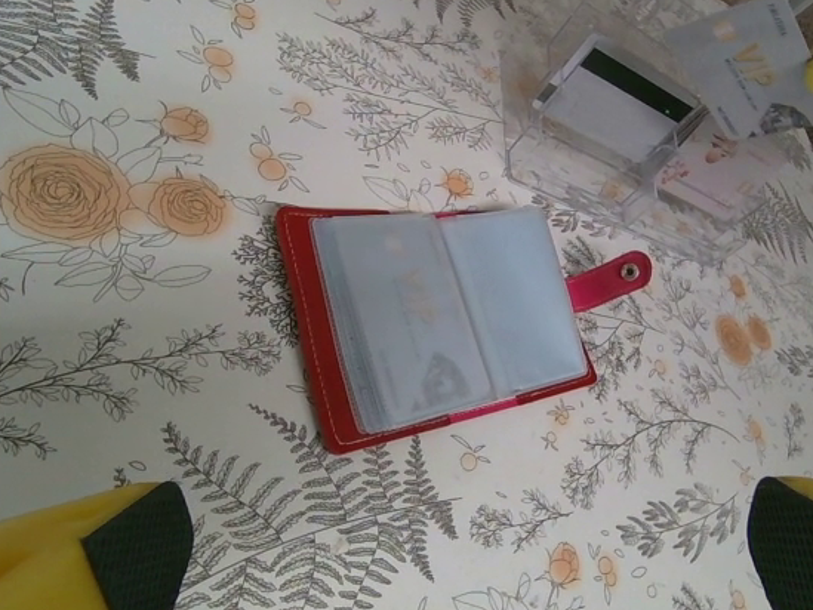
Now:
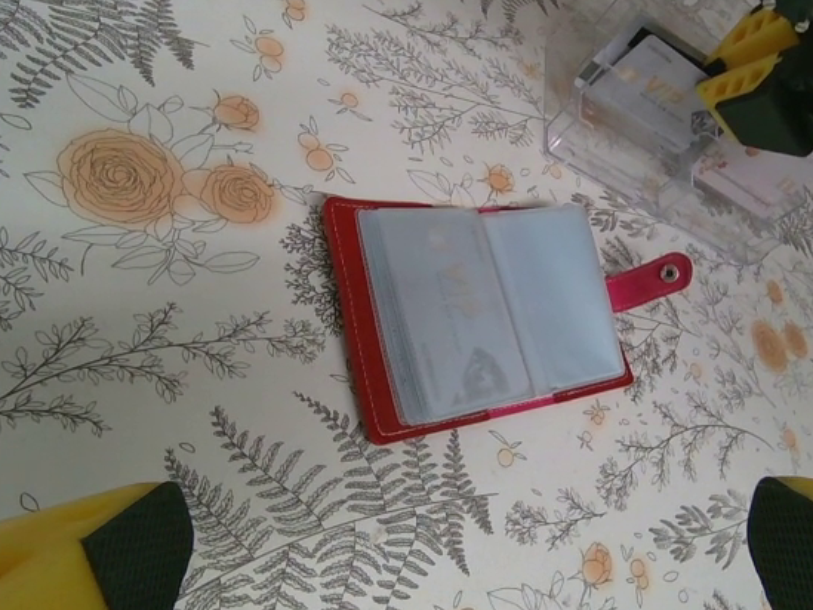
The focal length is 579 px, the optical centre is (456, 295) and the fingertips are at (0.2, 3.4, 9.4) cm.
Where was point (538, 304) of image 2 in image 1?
[498, 306]
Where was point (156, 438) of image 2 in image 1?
[104, 458]
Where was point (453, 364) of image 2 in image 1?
[413, 371]
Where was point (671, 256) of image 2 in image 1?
[631, 255]
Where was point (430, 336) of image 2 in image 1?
[388, 343]
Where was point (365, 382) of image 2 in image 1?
[322, 392]
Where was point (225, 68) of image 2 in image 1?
[172, 80]
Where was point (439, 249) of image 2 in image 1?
[395, 255]
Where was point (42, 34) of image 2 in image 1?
out of view
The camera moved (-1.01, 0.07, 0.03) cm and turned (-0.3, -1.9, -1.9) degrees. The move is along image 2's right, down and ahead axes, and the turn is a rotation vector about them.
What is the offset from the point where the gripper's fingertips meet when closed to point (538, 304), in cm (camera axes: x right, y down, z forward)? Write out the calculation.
Match in image 1: (498, 306)
Lens distortion: small
Without the rotation = (498, 306) rotated by (0.3, 1.9, 1.9) degrees = (517, 305)
Disparity in x = 517 − 538 = -21 px
Pixels from centre = 517 − 456 = 61 px
Depth = (focal length × move right − pixels from centre × move ahead) / disparity = (579 × (-1.01) − 61 × 0.03) / (-21) = (-584.79 − 1.83) / (-21) = -586.62 / (-21) = 27.9 cm
Right of the camera = (x − centre x) × depth / focal length = (538 − 456) × 27.9 / 579 = 4.0 cm
Down from the camera = (y − centre y) × depth / focal length = (304 − 295) × 27.9 / 579 = 0.4 cm
Offset = (right, down, depth) − fingertips = (4.0, 0.4, 27.9) − (0.2, 3.4, 9.4) = (3.8, -3.0, 18.5) cm
Between the fingers? no
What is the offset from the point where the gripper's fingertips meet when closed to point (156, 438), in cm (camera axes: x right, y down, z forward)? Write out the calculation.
Match in image 1: (104, 458)
Lens distortion: small
Without the rotation = (104, 458) rotated by (0.3, 1.9, 1.9) degrees = (125, 440)
Disparity in x = 125 − 156 = -31 px
Pixels from centre = 125 − 456 = -331 px
Depth = (focal length × move right − pixels from centre × move ahead) / disparity = (579 × (-1.01) − (-331) × 0.03) / (-31) = (-584.79 − (-9.93)) / (-31) = -574.86 / (-31) = 18.5 cm
Right of the camera = (x − centre x) × depth / focal length = (156 − 456) × 18.5 / 579 = -9.6 cm
Down from the camera = (y − centre y) × depth / focal length = (438 − 295) × 18.5 / 579 = 4.6 cm
Offset = (right, down, depth) − fingertips = (-9.6, 4.6, 18.5) − (0.2, 3.4, 9.4) = (-9.8, 1.2, 9.1) cm
Between the fingers? no
